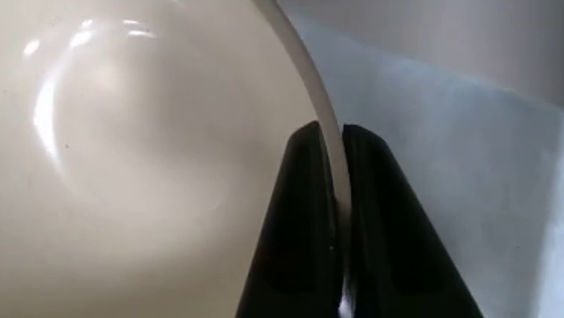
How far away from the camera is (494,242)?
657 mm

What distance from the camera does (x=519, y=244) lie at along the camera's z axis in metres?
0.65

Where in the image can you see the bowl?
[14,142]

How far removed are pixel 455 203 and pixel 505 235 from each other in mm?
79

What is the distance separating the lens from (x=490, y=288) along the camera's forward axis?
661 millimetres

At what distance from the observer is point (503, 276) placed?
0.66 m

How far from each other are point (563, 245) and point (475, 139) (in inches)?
7.21

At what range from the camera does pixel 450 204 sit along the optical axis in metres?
0.66

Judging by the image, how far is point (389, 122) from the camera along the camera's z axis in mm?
666

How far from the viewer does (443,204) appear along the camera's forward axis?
663mm

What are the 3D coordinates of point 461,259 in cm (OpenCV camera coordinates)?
(24.2, 13.6, 66.5)

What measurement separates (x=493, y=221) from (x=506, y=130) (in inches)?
4.84

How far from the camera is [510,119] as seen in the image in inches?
25.53

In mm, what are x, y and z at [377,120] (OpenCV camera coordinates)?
(130, -51, 668)
